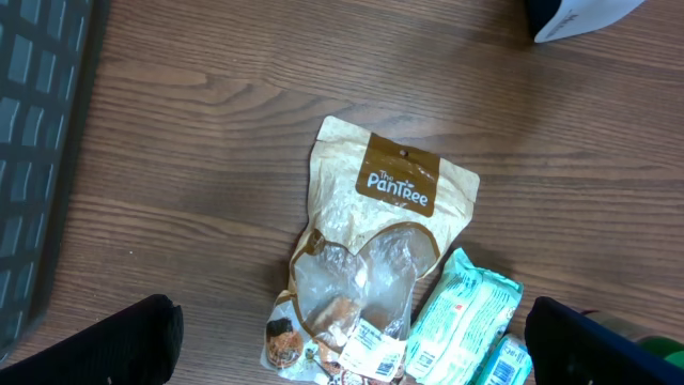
Work out how far the point at 188,257 is from the camera's viewpoint.
Depth: 30 cm.
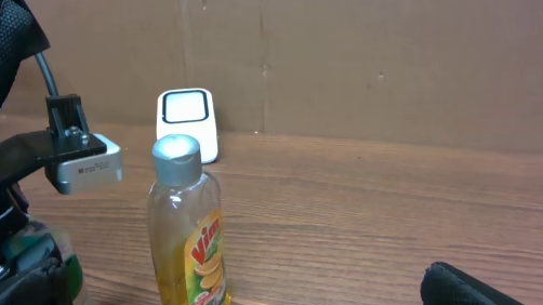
Work out how far the point at 301,172 is from the camera's viewpoint.
Depth: 52 cm.
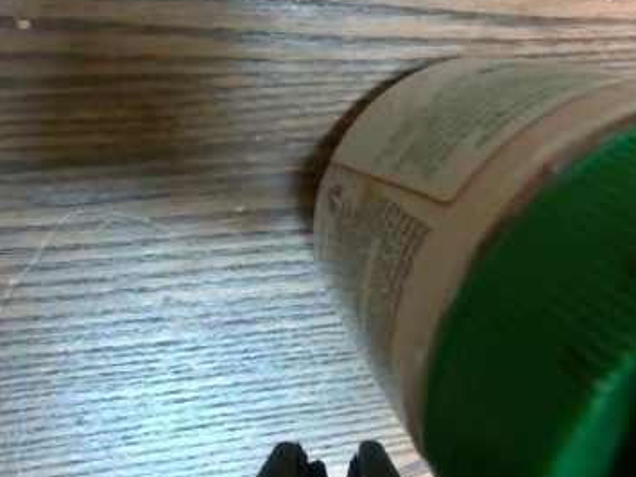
Work out how far the point at 355,226 is from the camera's viewpoint.
Depth: 10 cm.
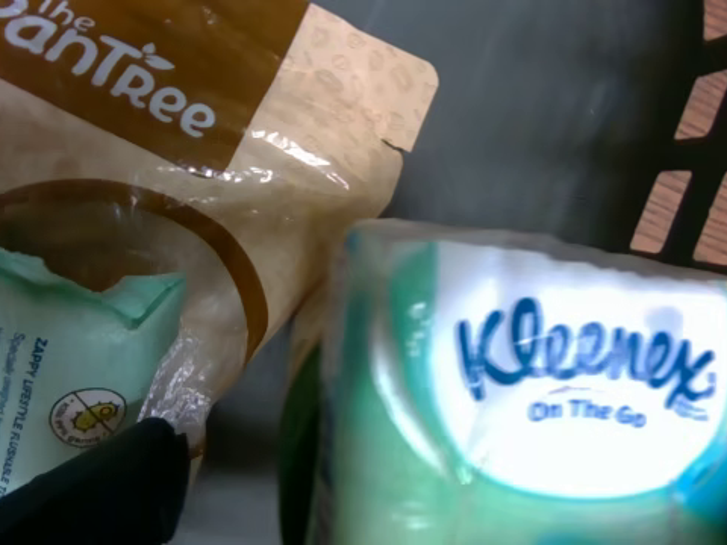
Work out how far the point at 306,236 is from the camera's viewpoint.
Depth: 14 cm.
